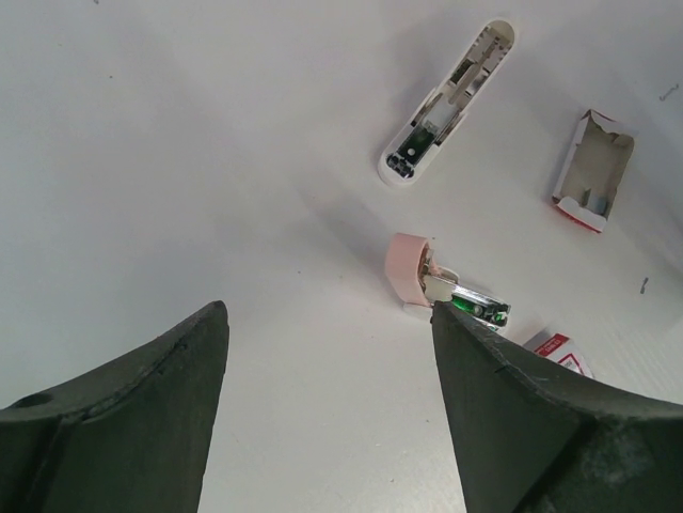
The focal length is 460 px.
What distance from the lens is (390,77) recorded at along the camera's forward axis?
0.999 feet

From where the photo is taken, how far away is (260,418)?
0.807 ft

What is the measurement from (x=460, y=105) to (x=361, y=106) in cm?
6.2

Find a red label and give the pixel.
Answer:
[553, 347]

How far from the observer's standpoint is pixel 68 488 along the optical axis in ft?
0.199

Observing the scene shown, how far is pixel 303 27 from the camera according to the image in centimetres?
30.2

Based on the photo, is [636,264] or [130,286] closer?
[130,286]

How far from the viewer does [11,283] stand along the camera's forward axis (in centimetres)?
24.1

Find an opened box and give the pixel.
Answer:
(593,171)

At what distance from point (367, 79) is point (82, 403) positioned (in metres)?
0.275

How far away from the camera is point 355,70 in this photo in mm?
301

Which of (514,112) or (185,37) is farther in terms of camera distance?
(514,112)

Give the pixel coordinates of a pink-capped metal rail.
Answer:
(444,294)

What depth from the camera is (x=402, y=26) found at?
1.033ft

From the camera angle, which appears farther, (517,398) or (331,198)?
(331,198)

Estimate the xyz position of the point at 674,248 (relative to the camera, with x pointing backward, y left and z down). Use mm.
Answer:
(-311, -226, -5)

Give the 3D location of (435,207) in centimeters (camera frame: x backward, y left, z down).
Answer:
(-28.9, -5.9, -3.0)

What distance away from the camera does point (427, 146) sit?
0.934ft

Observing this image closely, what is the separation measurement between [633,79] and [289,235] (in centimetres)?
27.8

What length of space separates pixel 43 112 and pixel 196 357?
23.1 cm

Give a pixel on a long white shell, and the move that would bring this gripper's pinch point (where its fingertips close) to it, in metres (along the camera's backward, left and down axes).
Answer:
[446,102], offset (-0.133, -0.068, -0.113)
